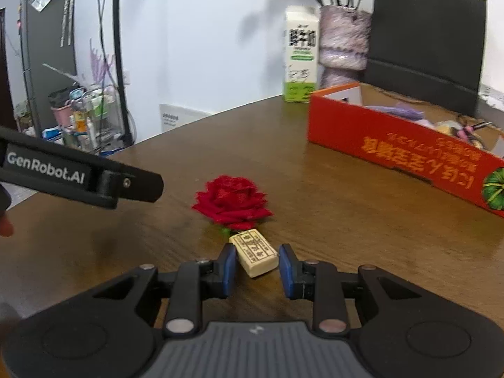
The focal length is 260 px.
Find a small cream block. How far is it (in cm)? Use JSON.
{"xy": [255, 253], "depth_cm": 15.0}
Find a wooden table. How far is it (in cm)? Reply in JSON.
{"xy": [327, 202], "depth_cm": 24.3}
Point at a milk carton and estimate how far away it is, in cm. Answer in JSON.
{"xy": [301, 56], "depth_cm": 51.5}
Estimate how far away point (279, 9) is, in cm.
63.4
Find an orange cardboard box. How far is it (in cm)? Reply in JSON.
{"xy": [407, 153], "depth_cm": 27.8}
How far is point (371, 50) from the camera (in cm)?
45.5
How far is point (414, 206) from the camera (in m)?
0.238
